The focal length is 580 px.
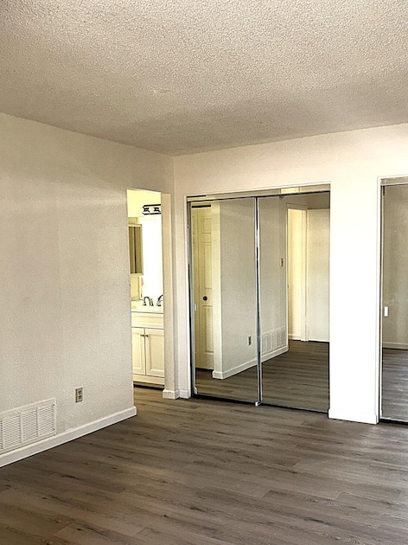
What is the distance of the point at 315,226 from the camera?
547 cm

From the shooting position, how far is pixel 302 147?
535 centimetres

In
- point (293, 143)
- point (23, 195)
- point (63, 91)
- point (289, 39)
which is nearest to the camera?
point (289, 39)

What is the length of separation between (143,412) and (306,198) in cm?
262

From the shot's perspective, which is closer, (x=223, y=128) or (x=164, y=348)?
(x=223, y=128)

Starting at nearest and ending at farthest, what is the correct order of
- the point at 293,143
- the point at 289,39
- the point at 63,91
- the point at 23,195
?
1. the point at 289,39
2. the point at 63,91
3. the point at 23,195
4. the point at 293,143

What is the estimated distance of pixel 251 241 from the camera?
226 inches

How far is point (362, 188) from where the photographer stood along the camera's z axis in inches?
199

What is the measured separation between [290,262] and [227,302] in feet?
2.54

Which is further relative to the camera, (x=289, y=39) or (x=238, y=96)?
(x=238, y=96)

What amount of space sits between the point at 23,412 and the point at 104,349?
3.23ft

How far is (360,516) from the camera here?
328cm

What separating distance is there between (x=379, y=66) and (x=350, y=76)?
227mm

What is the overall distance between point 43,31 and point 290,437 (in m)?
3.49

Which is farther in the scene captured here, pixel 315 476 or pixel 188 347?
pixel 188 347

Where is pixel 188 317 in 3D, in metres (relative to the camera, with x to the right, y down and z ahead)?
(-0.17, 0.48, 6.11)

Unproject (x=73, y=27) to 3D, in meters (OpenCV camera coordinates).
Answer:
(-0.59, -1.11, 2.71)

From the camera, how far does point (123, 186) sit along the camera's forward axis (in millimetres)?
5449

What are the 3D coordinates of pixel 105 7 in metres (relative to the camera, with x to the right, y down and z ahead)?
(-0.41, -1.11, 2.49)

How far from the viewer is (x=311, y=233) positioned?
18.0 ft

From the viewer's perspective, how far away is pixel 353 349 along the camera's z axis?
16.8 ft

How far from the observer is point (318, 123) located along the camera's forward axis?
4754 millimetres

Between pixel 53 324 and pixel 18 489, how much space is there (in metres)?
1.33
